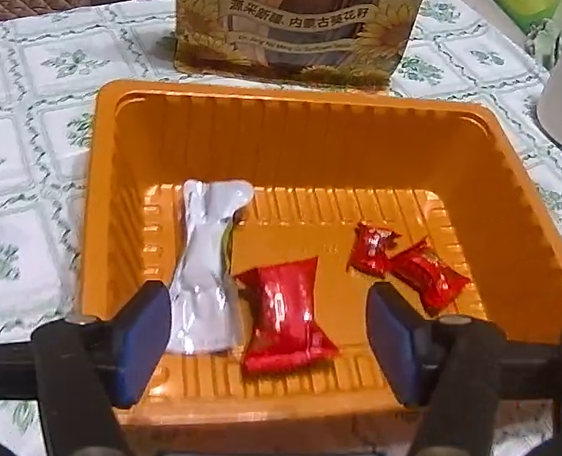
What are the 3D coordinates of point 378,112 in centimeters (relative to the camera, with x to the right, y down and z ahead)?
(6.5, -7.6, 38.6)

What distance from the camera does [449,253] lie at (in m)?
0.402

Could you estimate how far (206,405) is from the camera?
0.232 metres

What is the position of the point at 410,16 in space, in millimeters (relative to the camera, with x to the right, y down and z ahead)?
(104, -166, 440)

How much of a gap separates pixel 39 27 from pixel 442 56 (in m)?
0.393

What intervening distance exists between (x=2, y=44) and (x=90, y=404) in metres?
0.457

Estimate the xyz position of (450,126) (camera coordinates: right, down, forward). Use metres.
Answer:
(0.121, -0.071, 0.404)

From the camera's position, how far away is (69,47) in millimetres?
458

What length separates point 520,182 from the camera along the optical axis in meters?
0.366

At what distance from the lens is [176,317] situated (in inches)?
12.35

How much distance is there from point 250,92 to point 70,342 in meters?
0.291

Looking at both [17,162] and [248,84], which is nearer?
[17,162]

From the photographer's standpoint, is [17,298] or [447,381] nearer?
[447,381]

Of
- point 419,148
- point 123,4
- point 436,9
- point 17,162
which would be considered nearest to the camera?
point 17,162

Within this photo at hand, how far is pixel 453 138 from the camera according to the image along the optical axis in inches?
16.18

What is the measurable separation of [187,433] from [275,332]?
0.232ft

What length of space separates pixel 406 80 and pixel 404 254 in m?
0.219

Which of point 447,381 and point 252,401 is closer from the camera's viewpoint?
point 447,381

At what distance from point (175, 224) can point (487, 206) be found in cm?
21.0

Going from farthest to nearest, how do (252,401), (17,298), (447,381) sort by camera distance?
(17,298)
(252,401)
(447,381)

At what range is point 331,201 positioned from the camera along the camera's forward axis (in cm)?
41.0

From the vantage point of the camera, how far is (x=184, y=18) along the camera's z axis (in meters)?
0.431

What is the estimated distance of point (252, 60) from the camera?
46.4cm
